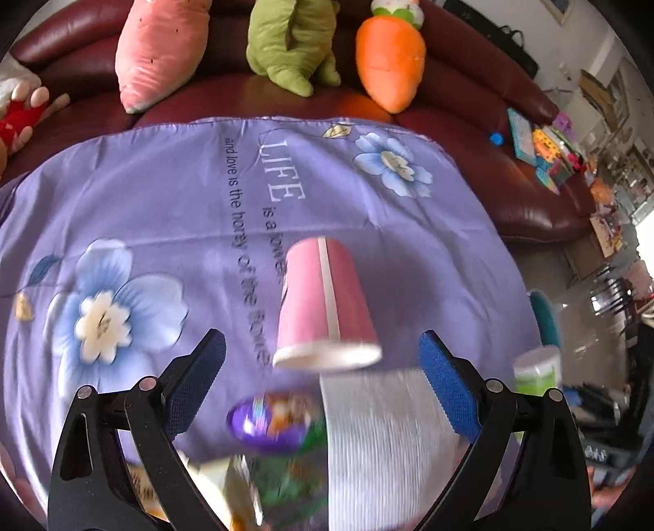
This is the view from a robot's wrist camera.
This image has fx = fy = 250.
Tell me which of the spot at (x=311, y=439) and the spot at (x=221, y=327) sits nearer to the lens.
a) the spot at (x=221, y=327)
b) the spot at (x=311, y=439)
b
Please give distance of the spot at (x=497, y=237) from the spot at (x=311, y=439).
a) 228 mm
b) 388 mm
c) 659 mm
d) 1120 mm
b
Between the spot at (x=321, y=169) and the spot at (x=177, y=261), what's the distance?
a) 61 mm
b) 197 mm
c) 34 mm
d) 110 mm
b
